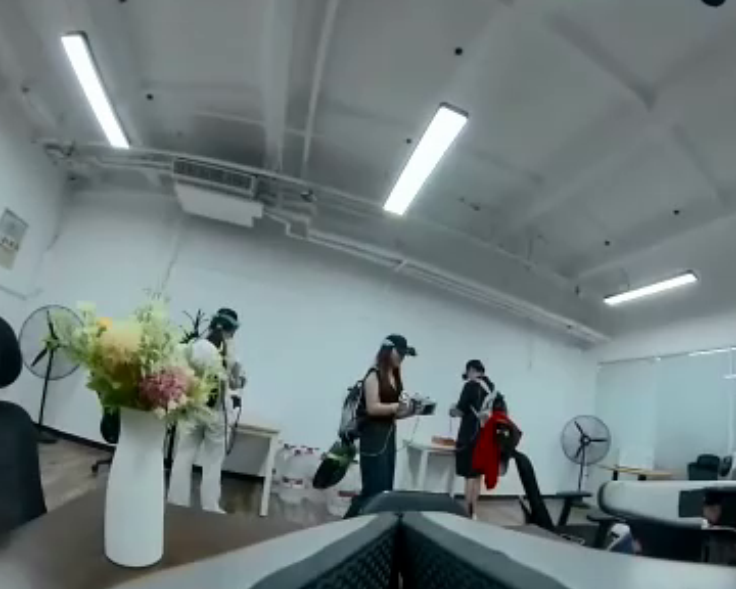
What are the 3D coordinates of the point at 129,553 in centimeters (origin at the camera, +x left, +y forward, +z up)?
(34.5, 27.4, -33.2)

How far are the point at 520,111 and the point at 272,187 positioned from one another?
2466 millimetres

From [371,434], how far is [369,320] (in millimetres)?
1770

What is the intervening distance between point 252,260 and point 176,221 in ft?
3.396

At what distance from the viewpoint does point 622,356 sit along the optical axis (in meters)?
3.768

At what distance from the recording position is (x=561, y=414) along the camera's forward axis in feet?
12.494

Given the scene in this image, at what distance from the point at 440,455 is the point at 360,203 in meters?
3.057

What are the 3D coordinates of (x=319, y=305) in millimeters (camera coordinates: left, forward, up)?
(543, 3504, -120)

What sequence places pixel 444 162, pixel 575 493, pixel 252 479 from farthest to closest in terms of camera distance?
pixel 444 162 > pixel 252 479 > pixel 575 493

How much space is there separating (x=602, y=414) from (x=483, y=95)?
451.4cm

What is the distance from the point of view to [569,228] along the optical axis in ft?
11.652

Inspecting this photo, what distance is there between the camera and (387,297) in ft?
12.299

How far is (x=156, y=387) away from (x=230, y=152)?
3512mm

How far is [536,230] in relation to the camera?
3789mm

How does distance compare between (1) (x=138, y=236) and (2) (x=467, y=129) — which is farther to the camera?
(1) (x=138, y=236)

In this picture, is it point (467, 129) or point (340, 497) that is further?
point (467, 129)

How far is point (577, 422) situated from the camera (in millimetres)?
3709

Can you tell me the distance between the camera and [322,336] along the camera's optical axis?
11.122 ft

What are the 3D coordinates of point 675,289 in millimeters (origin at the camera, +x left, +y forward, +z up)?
(-4354, 3293, 319)

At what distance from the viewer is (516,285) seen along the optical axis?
4.153 metres

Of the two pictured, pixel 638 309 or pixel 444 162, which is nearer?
pixel 444 162

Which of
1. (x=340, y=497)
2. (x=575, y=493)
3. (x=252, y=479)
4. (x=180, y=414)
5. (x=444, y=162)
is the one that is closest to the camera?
(x=180, y=414)

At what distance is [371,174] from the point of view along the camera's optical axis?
3.451m
